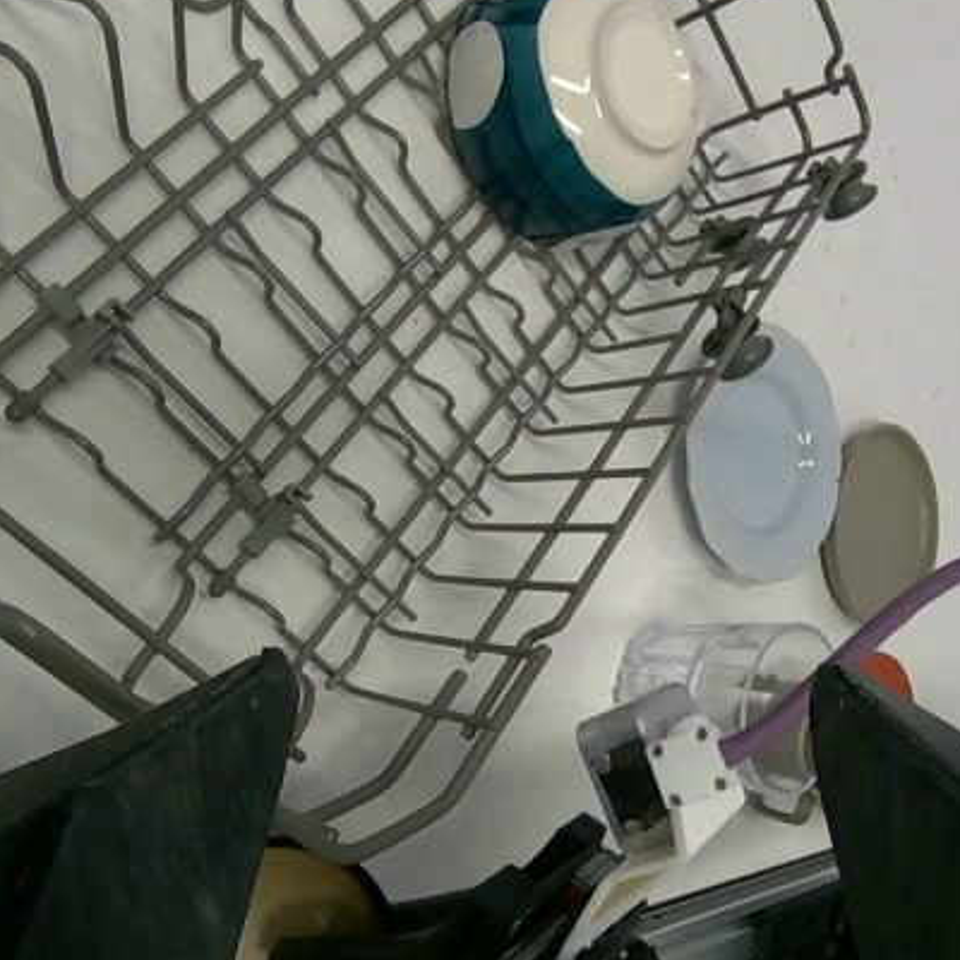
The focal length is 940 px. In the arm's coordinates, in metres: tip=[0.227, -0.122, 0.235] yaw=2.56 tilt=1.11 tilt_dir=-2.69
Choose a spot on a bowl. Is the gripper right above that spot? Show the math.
Bowl: at (572, 97)
Where the gripper would land: (84, 613)
Gap right in the image ≈ 0.149 m
Gap up in the image ≈ 0.198 m
Image right, in the arm's axes = (cos(yaw), sin(yaw)) = (cos(2.56), sin(2.56)) = (-0.836, 0.549)
Image up, in the arm's axes = (-sin(yaw), cos(yaw)) = (-0.549, -0.836)
Move = gap right × image right + gap up × image up = 0.149 × (-0.836, 0.549) + 0.198 × (-0.549, -0.836) = (-0.233, -0.084) m
New position = tip + move = (0.227, -0.122) + (-0.233, -0.084) = (-0.006, -0.206) m
Length of the move = √((-0.233)² + (-0.084)²) = 0.248 m
Lined up (within 0.02 m)? 0.248 ≥ 0.02, so no
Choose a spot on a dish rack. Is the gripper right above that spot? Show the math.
Dish rack: at (246, 392)
Where the gripper would land: (84, 613)
Gap right in the image ≈ 0.053 m
Gap up in the image ≈ 0.080 m
Image right, in the arm's axes = (cos(yaw), sin(yaw)) = (cos(2.56), sin(2.56)) = (-0.836, 0.549)
Image up, in the arm's axes = (-sin(yaw), cos(yaw)) = (-0.549, -0.836)
Move = gap right × image right + gap up × image up = 0.053 × (-0.836, 0.549) + 0.080 × (-0.549, -0.836) = (-0.088, -0.038) m
New position = tip + move = (0.227, -0.122) + (-0.088, -0.038) = (0.139, -0.160) m
Length of the move = √((-0.088)² + (-0.038)²) = 0.096 m
Lined up (within 0.02 m)? 0.096 ≥ 0.02, so no
